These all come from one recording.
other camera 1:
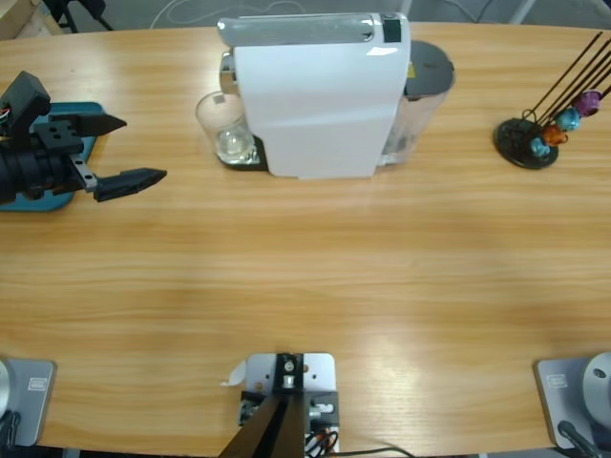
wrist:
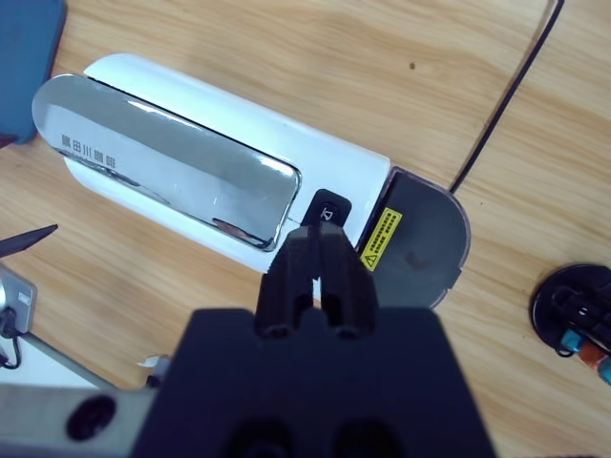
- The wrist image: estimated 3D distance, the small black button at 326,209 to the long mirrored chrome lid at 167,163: 9.4 cm
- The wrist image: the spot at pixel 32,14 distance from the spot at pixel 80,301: 45.1 cm
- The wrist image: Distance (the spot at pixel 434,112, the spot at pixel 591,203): 20.6 cm
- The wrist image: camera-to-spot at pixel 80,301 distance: 46.3 cm
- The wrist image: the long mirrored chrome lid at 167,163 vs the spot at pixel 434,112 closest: the long mirrored chrome lid at 167,163
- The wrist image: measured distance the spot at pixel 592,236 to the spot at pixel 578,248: 1.9 cm
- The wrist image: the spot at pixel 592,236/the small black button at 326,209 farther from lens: the spot at pixel 592,236
